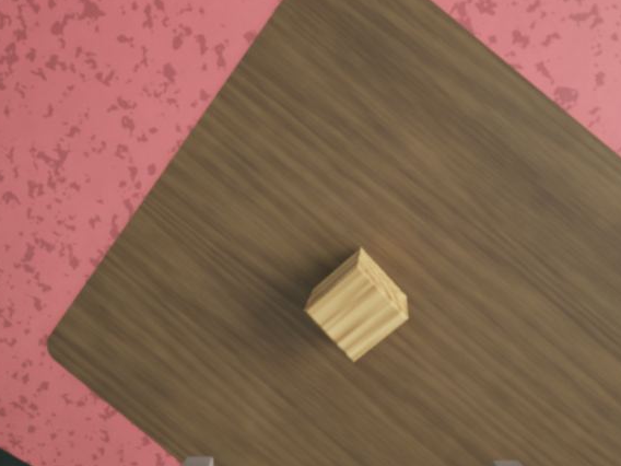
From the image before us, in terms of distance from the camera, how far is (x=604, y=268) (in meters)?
0.260

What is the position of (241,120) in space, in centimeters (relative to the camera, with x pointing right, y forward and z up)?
(-3.7, 27.2, 5.9)

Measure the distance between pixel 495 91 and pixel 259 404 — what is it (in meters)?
0.214

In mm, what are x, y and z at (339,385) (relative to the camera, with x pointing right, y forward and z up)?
(16, 294, -87)

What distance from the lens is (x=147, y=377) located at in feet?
1.022

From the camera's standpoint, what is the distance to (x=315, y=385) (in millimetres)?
296

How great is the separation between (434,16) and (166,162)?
156 millimetres

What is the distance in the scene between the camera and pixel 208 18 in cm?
26.4

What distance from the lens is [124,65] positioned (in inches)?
10.85

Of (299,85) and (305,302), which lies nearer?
(299,85)

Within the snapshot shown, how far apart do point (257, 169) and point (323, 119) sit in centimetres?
4.3

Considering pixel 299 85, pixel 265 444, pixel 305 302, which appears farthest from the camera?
pixel 265 444

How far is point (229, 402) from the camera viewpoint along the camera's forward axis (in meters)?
0.307

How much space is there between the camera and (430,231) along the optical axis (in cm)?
26.9

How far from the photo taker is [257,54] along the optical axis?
0.264 m

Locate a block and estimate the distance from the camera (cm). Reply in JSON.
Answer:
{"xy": [358, 305], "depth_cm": 24.6}

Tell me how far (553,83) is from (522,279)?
0.318 feet
